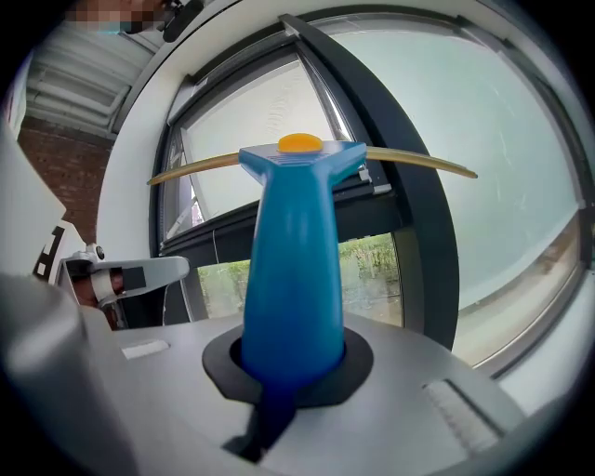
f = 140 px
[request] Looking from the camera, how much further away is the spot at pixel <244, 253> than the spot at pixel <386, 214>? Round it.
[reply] ~4 inches
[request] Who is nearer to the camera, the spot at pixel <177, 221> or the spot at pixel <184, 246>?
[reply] the spot at pixel <184, 246>
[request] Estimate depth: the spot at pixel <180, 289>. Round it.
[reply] ~21 inches
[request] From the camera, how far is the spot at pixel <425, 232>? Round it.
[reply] ~7 inches
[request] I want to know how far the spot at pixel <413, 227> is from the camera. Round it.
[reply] ~8 inches
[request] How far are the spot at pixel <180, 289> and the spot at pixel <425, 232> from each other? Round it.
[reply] ~35 inches
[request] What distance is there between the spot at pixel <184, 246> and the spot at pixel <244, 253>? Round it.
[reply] ~10 inches
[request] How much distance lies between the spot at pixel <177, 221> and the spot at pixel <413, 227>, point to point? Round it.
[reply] ~34 inches
